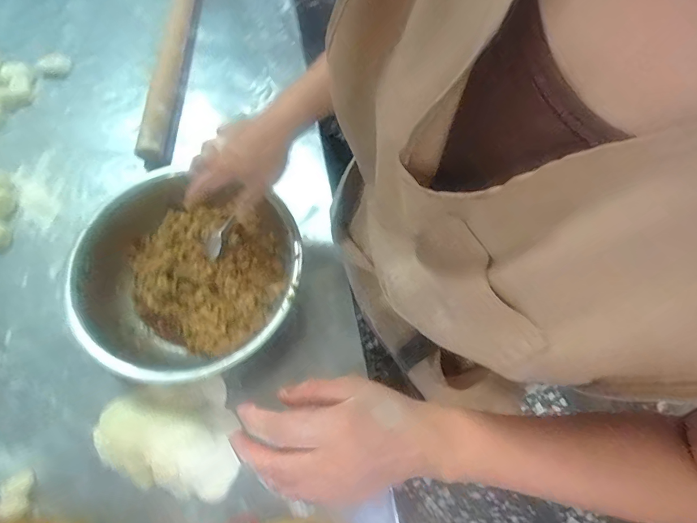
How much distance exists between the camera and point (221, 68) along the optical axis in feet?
2.382

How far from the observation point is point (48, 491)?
1.569 feet

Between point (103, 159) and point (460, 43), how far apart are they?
24.84 inches

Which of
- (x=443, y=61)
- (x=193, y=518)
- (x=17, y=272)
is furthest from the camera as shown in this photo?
(x=17, y=272)

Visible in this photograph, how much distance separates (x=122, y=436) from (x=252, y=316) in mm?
195

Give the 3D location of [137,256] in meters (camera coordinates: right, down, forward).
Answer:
(-0.292, -0.007, 0.583)

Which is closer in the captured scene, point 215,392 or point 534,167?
point 534,167

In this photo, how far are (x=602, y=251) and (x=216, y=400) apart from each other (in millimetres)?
461

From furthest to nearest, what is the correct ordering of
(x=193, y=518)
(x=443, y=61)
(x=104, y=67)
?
(x=104, y=67)
(x=193, y=518)
(x=443, y=61)

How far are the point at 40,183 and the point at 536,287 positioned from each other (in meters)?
0.714

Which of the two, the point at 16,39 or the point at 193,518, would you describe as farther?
the point at 16,39

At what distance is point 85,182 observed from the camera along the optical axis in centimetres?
64.3

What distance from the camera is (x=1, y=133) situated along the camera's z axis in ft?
2.159

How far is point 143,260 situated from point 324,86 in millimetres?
345

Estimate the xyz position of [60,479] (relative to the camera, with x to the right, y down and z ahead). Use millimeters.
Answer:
(-334, 253, 488)

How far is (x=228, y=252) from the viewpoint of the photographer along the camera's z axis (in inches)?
21.17

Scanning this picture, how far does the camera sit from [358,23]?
25.5 centimetres

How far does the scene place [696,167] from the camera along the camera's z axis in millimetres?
149

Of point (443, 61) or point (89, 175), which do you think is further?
point (89, 175)

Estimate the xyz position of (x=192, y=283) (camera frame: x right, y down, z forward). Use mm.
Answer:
(-196, 27, 527)

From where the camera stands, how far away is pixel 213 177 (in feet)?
1.563

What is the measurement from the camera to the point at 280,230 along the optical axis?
57.1cm

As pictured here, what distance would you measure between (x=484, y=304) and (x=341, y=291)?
472 millimetres
